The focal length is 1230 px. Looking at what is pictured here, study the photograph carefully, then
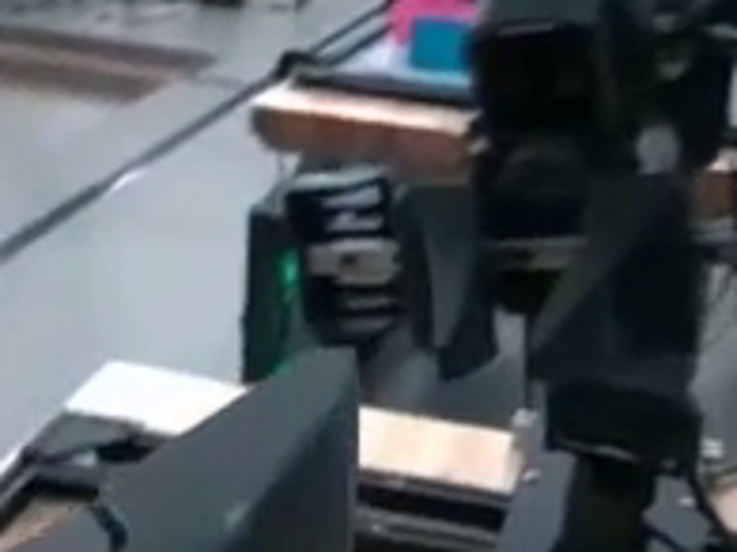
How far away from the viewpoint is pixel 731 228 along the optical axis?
39.3 cm

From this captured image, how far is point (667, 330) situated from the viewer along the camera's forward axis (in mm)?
402

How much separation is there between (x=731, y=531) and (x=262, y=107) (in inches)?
45.91

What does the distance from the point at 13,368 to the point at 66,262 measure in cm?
56.8

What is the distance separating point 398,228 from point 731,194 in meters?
0.115

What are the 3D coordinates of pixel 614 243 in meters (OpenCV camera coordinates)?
(0.080, -0.011, 0.390)

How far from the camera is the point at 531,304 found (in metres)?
0.424

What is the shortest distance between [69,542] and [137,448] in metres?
0.791

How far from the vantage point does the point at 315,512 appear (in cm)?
8.8

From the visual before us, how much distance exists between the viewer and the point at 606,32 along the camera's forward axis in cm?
38.3

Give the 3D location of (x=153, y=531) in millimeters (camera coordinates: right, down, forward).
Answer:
(-12, 15, 73)

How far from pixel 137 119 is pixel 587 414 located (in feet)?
12.859

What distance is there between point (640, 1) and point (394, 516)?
0.473m

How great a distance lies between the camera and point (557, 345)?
416 mm

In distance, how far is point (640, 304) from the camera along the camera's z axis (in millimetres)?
398

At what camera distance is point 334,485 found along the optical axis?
93 millimetres

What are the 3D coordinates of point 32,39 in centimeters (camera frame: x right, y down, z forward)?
(-141.8, -101.6, 534.6)

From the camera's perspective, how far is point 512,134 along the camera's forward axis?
0.403 metres
